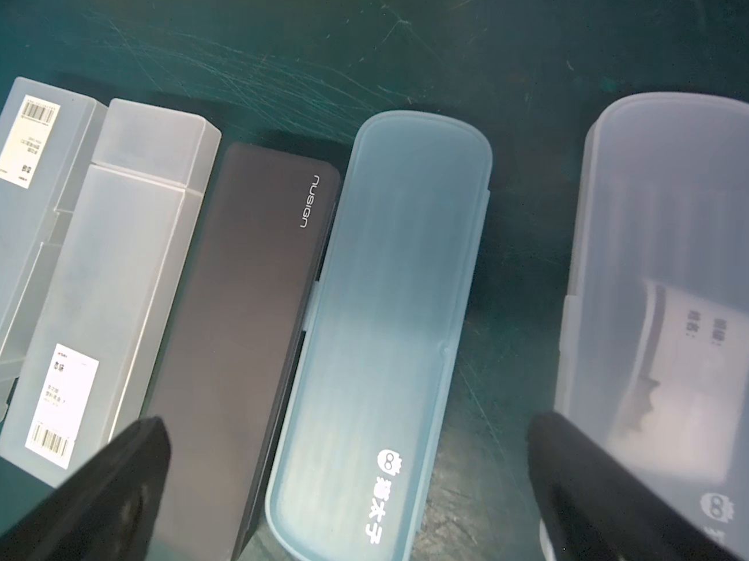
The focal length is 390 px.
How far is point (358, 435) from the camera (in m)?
0.19
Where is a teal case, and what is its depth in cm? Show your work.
Position in the image: (383, 318)
Opposite edges: (306, 330), (454, 363)
Size in pixels = sqrt((454 - 306)**2 + (363 - 330)**2) = 152 px
Real size ~ 7.6 cm
Depth = focal length * real size / size in pixels = 390 * 7.6 / 152 = 19.5 cm
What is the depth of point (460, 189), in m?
0.20
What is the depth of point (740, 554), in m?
0.16
